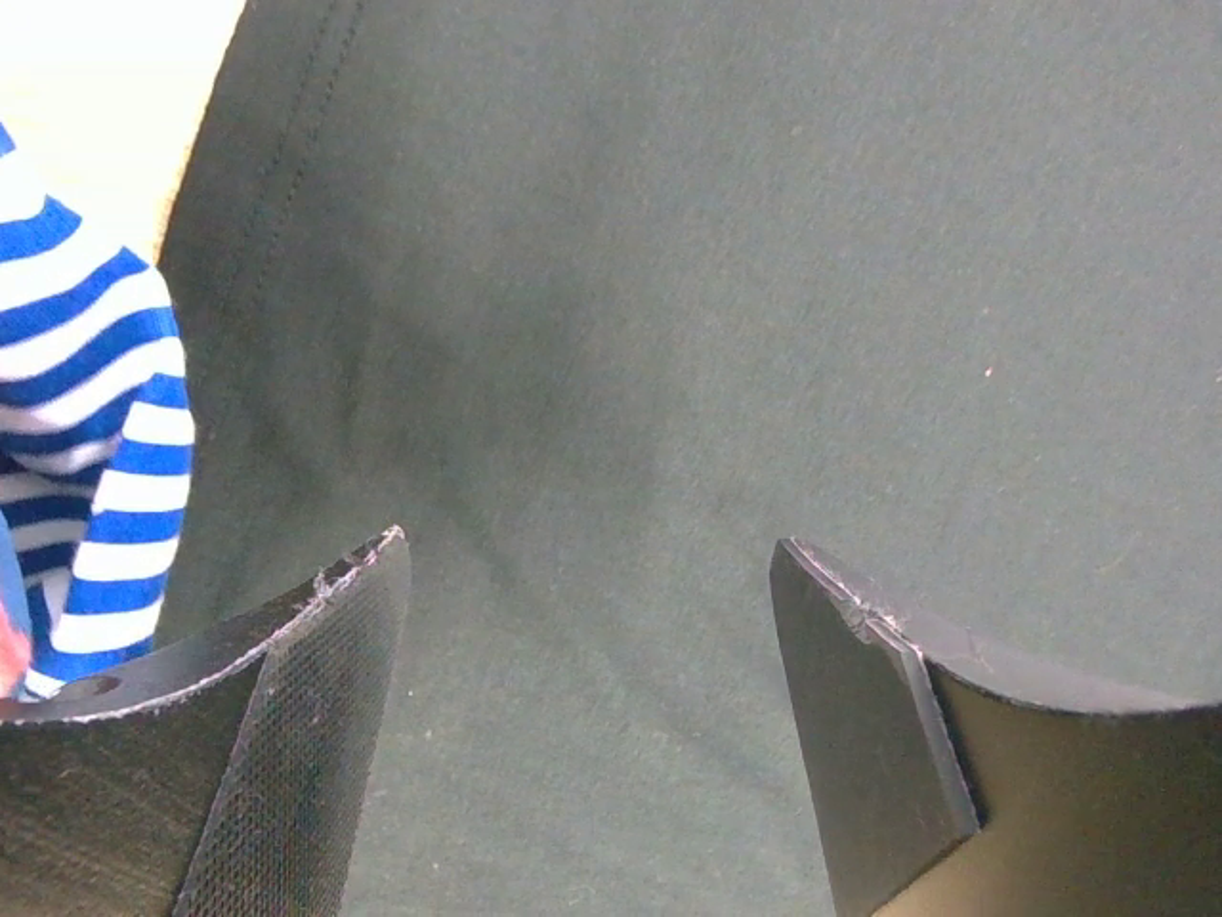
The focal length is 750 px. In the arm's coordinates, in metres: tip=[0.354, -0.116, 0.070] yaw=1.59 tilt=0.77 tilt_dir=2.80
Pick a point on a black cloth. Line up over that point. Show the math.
Black cloth: pixel (608, 295)
Spot straight below the gripper: (526, 495)
Offset right in the picture ≈ 0.023 m
Offset up in the picture ≈ 0.054 m
Picture right, in the arm's axes = (cos(yaw), sin(yaw)) = (cos(1.59), sin(1.59)) = (-0.019, 1.000)
Picture up, in the arm's axes = (-sin(yaw), cos(yaw)) = (-1.000, -0.019)
Move = offset right × picture right + offset up × picture up = 0.023 × (-0.019, 1.000) + 0.054 × (-1.000, -0.019) = (-0.054, 0.022) m
Target = tip + move = (0.354, -0.116) + (-0.054, 0.022) = (0.300, -0.094) m
Distance to move = √((-0.054)² + 0.022²) = 0.058 m
Lined up before moving (within 0.02 m)? 0.058 ≥ 0.02, so no
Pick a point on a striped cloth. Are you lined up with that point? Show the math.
Striped cloth: pixel (96, 411)
Spot straight below the gripper: (526, 495)
Offset right in the picture ≈ -0.084 m
Offset up in the picture ≈ 0.031 m
Picture right, in the arm's axes = (cos(yaw), sin(yaw)) = (cos(1.59), sin(1.59)) = (-0.019, 1.000)
Picture up, in the arm's axes = (-sin(yaw), cos(yaw)) = (-1.000, -0.019)
Move = offset right × picture right + offset up × picture up = -0.084 × (-0.019, 1.000) + 0.031 × (-1.000, -0.019) = (-0.029, -0.085) m
Target = tip + move = (0.354, -0.116) + (-0.029, -0.085) = (0.325, -0.201) m
Distance to move = √((-0.029)² + (-0.085)²) = 0.090 m
Lined up (within 0.02 m)? 0.090 ≥ 0.02, so no
